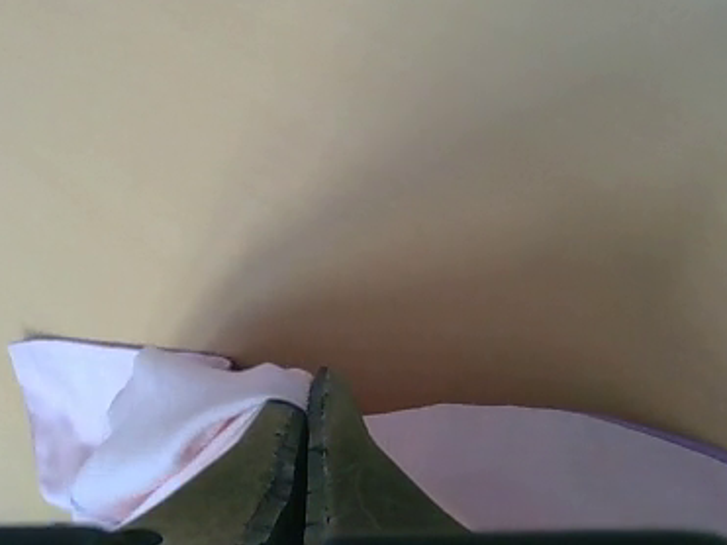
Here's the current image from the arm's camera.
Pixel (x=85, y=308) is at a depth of 39.2 centimeters.
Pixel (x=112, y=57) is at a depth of 30.4 centimeters.
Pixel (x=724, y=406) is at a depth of 20.7 centimeters.
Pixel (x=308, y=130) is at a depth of 25.9 centimeters.
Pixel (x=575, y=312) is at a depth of 22.4 centimeters.
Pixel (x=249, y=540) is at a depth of 7.2 centimeters.
